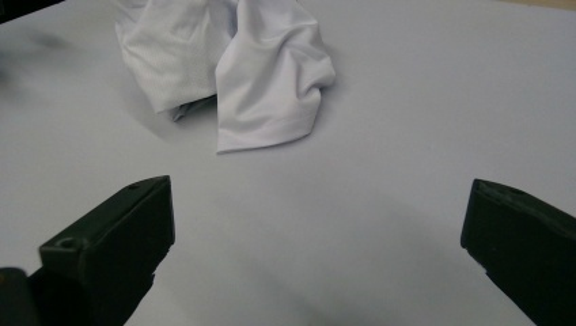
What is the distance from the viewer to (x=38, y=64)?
13.52 inches

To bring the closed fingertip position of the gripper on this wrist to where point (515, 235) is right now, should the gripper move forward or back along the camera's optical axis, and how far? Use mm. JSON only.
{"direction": "back", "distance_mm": 40}

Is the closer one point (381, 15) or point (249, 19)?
point (249, 19)

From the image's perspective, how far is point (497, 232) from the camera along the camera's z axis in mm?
77

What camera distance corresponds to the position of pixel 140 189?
0.262 feet

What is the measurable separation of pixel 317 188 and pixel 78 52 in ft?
1.15

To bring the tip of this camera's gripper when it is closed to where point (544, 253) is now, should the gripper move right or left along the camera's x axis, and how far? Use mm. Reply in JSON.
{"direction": "right", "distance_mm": 49}

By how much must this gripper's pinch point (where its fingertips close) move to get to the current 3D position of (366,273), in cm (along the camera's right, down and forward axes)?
(3.1, 5.0, 3.7)

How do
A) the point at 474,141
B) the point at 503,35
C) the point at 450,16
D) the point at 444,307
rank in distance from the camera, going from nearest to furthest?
1. the point at 444,307
2. the point at 474,141
3. the point at 503,35
4. the point at 450,16

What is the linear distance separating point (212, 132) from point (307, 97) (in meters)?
0.08

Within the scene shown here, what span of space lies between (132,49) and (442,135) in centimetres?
23.7

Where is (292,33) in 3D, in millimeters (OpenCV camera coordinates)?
(4, -104, 236)

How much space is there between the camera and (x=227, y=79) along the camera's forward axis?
8.52 inches

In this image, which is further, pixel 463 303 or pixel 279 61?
pixel 279 61

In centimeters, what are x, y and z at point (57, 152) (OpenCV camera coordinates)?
(-18.8, -0.8, 23.9)

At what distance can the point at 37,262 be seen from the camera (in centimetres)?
17.6

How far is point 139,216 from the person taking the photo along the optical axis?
0.234 feet

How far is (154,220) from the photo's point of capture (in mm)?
78

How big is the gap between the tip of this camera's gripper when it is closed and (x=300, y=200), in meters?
0.07

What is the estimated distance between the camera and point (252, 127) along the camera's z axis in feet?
0.71

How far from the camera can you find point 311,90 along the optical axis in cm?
22.5

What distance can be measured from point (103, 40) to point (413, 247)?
0.41 metres

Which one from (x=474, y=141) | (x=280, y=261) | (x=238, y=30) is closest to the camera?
(x=280, y=261)

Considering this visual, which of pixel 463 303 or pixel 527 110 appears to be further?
pixel 527 110

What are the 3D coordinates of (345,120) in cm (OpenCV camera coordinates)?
(4.4, -3.2, 22.4)

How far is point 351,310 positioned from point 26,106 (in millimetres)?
348

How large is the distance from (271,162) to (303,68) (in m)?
0.08
